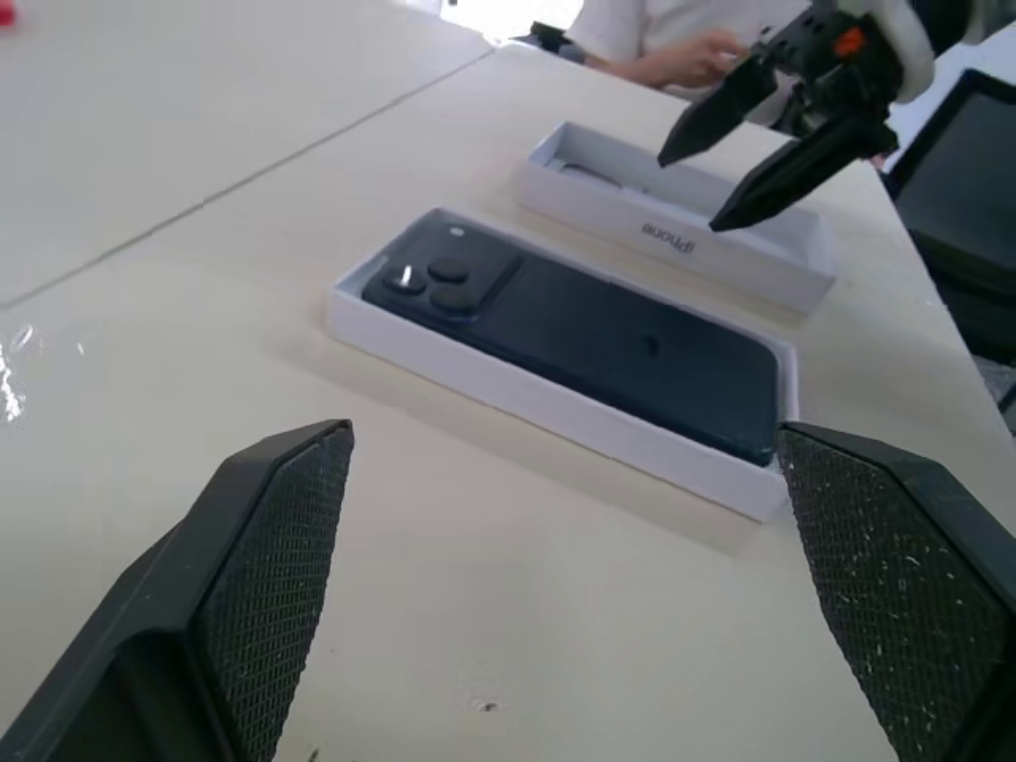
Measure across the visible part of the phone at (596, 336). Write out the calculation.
Physical size ~ 15.8 cm
Edges: (385, 249), (777, 412)
Apparent size = sqrt((777 - 385)**2 + (412 - 249)**2) = 425 px
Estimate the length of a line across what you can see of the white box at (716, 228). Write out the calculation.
Physical size ~ 19.0 cm
Edges: (529, 158), (834, 273)
Apparent size = sqrt((834 - 529)**2 + (273 - 158)**2) = 326 px
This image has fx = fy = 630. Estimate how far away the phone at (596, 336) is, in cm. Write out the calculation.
Depth = focal length * physical size / apparent size = 630 * 15.8 / 425 = 23.4 cm
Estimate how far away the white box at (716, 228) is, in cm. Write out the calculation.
Depth = focal length * physical size / apparent size = 630 * 19.0 / 326 = 36.7 cm
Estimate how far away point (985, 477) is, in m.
0.277
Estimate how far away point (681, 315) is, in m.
0.267
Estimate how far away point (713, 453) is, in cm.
20.0
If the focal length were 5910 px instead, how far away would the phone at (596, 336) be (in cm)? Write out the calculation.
Depth = focal length * physical size / apparent size = 5910 * 15.8 / 425 = 219.7 cm
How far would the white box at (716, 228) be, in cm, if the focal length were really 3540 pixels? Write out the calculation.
Depth = focal length * physical size / apparent size = 3540 * 19.0 / 326 = 206.3 cm
